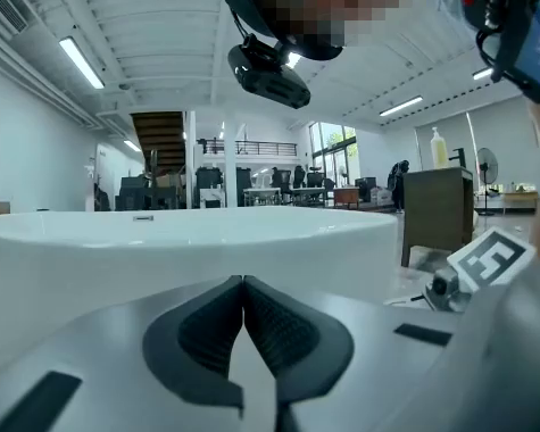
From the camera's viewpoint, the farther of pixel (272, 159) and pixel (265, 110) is pixel (272, 159).
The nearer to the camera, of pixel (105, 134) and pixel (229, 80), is pixel (229, 80).
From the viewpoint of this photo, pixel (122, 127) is 3.01 meters away.
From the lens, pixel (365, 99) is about 3.40 meters away.
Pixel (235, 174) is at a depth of 3.37 meters.
